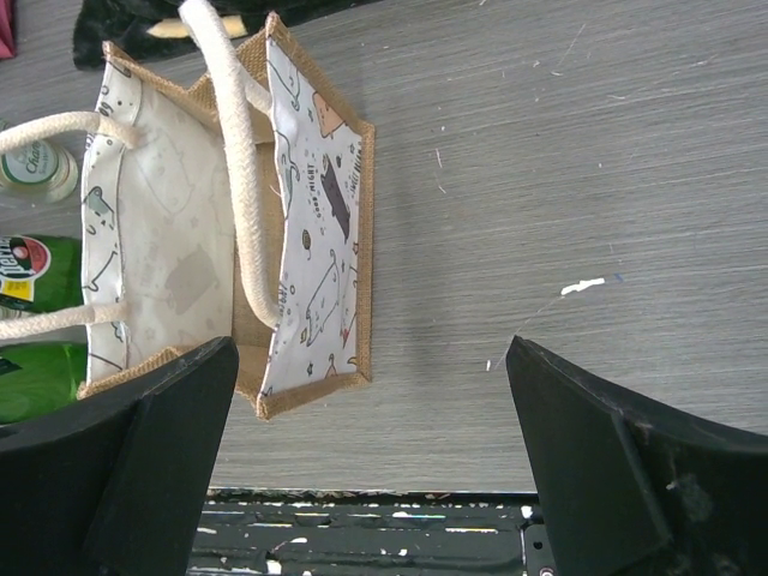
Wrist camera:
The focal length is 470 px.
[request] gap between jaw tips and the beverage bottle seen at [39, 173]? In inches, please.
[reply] 17.5 inches from the fingertips.
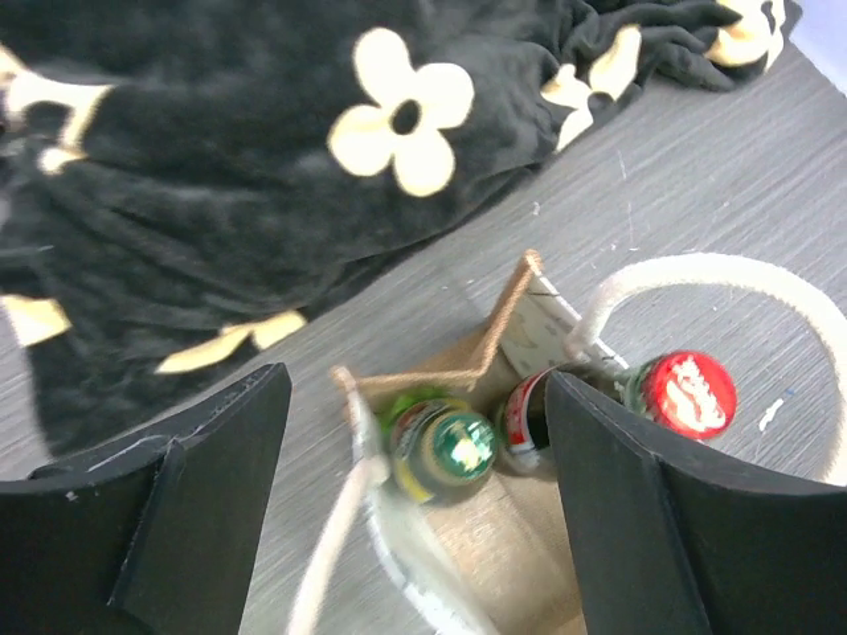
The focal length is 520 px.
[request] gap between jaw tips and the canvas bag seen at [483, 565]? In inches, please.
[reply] 10.5 inches from the fingertips.
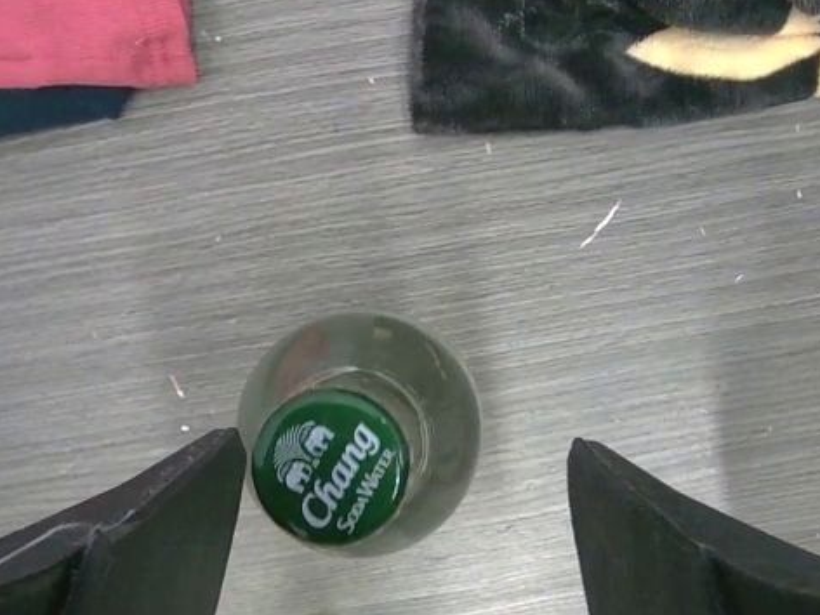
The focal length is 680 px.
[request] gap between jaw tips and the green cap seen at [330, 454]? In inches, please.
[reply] 1.6 inches from the fingertips.
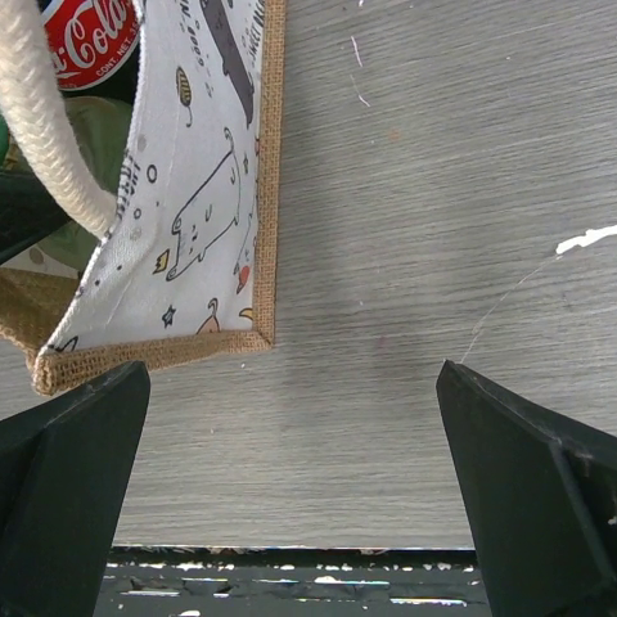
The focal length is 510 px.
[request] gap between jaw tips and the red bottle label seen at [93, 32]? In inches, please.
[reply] 5.0 inches from the fingertips.
